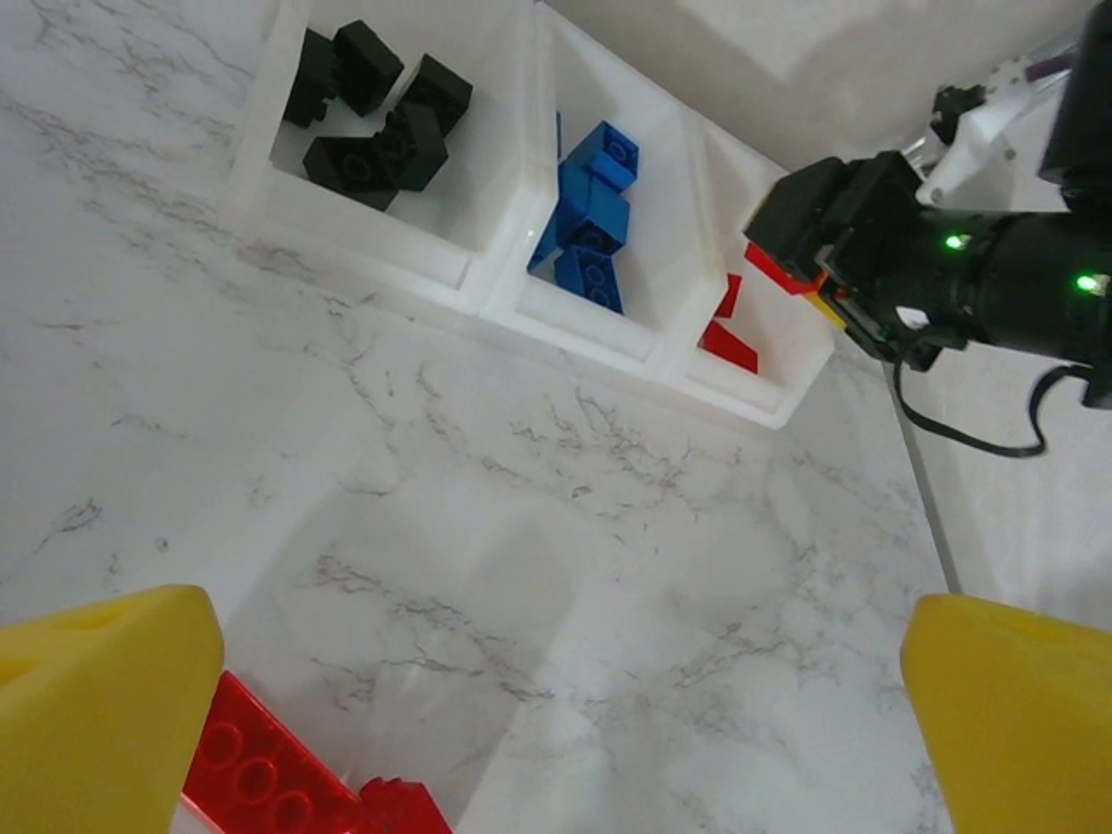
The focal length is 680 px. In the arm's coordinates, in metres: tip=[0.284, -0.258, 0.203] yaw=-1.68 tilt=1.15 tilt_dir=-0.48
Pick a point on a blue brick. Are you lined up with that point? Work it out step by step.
Blue brick: at (608, 152)
Going straight down, the gripper lands at: (224, 705)
Gap right in the image ≈ 0.146 m
Gap up in the image ≈ 0.332 m
Image right, in the arm's axes = (cos(yaw), sin(yaw)) = (cos(-1.68), sin(-1.68)) = (-0.109, -0.994)
Image up, in the arm's axes = (-sin(yaw), cos(yaw)) = (0.994, -0.109)
Move = gap right × image right + gap up × image up = 0.146 × (-0.109, -0.994) + 0.332 × (0.994, -0.109) = (0.314, -0.181) m
Goal = tip + move = (0.284, -0.258) + (0.314, -0.181) = (0.598, -0.439) m
Length of the move = √(0.314² + (-0.181)²) = 0.362 m
Lined up (within 0.02 m)? 0.362 ≥ 0.02, so no
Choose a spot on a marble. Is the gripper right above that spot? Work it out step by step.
Marble: at (549, 598)
Going straight down, the gripper lands at: (224, 705)
Gap right in the image ≈ 0.143 m
Gap up in the image ≈ 0.061 m
Image right, in the arm's axes = (cos(yaw), sin(yaw)) = (cos(-1.68), sin(-1.68)) = (-0.109, -0.994)
Image up, in the arm's axes = (-sin(yaw), cos(yaw)) = (0.994, -0.109)
Move = gap right × image right + gap up × image up = 0.143 × (-0.109, -0.994) + 0.061 × (0.994, -0.109) = (0.045, -0.149) m
Goal = tip + move = (0.284, -0.258) + (0.045, -0.149) = (0.329, -0.407) m
Length of the move = √(0.045² + (-0.149)²) = 0.156 m
Lined up (within 0.02 m)? 0.156 ≥ 0.02, so no
